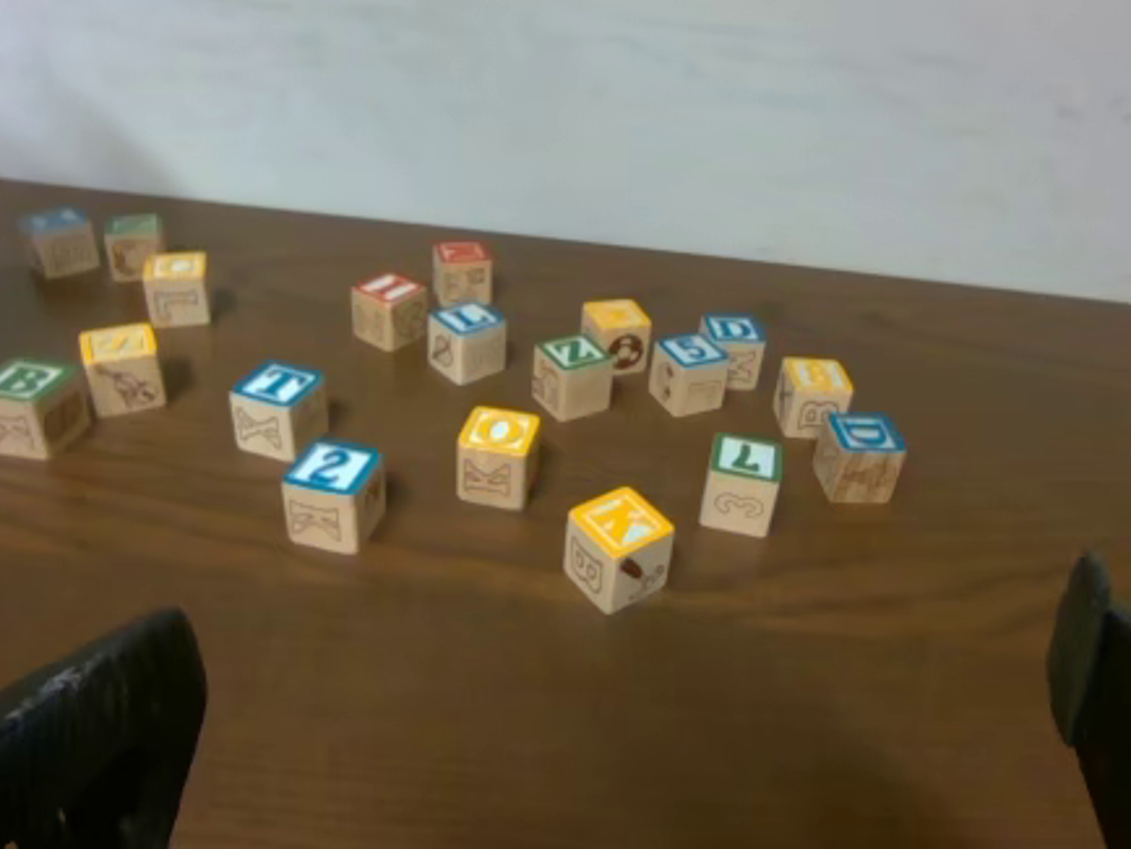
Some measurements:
Measure the width of the wooden cube near column 334, row 480 from the image. (in mm) Just the number.
36
Edge to edge, how wide is the big red-framed cube near column 386, row 300 in mm? Just the number.
39
Please report the distance between the lens and the wooden cube near column 334, row 480. (in mm) Just the number.
320
